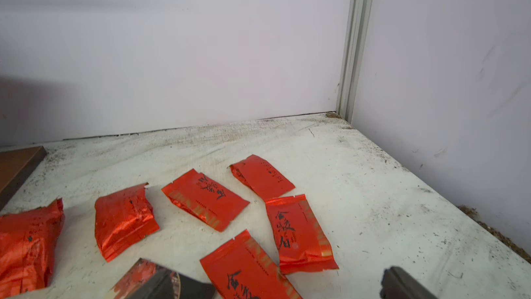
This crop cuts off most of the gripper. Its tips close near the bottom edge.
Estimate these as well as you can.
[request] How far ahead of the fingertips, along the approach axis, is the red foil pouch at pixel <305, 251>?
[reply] 0.09 m
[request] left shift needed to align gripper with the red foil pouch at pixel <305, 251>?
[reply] no
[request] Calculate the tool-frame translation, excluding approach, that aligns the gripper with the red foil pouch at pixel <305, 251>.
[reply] 0.03 m right and 0.09 m down
